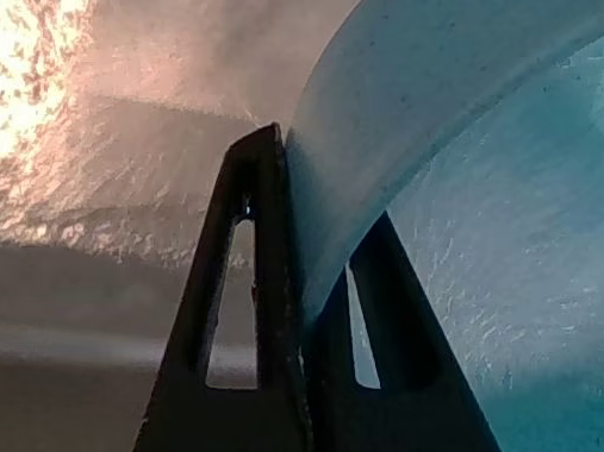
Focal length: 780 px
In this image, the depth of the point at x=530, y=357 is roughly 17 cm.
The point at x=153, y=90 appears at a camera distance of 31 cm.
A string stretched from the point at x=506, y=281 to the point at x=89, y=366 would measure 22 cm.
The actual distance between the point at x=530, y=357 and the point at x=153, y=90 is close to 19 cm.
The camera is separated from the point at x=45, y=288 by 32 cm.
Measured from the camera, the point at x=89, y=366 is 33 cm away.
